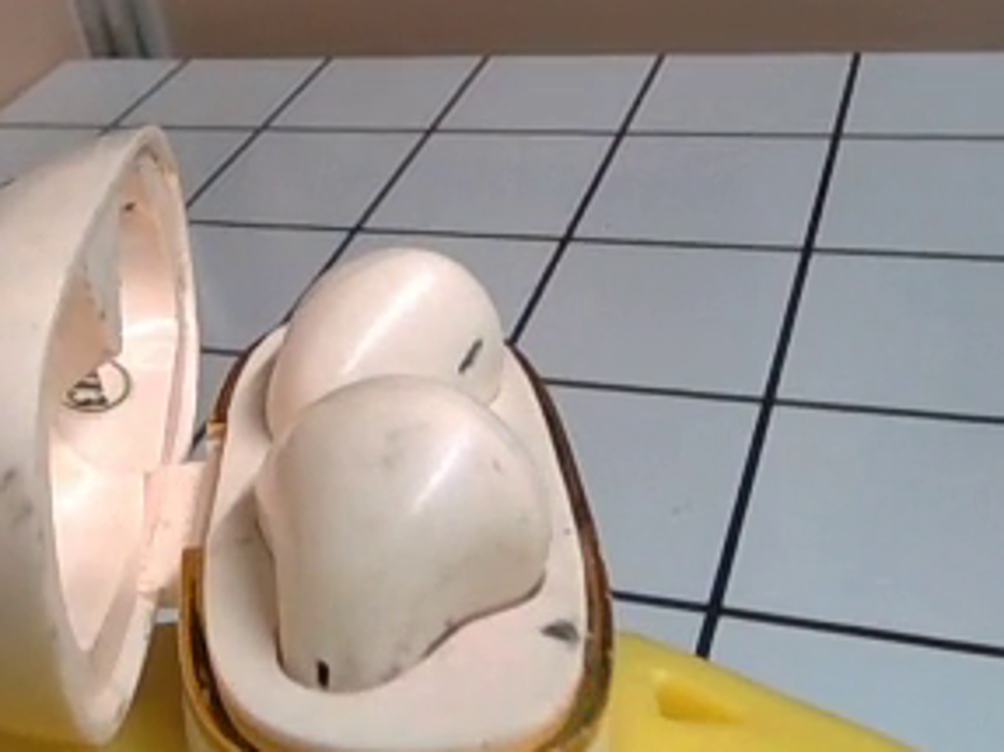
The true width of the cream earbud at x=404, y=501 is 1.4 cm.
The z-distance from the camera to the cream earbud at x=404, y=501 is 6.6 cm.
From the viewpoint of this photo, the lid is 6.1 cm away.
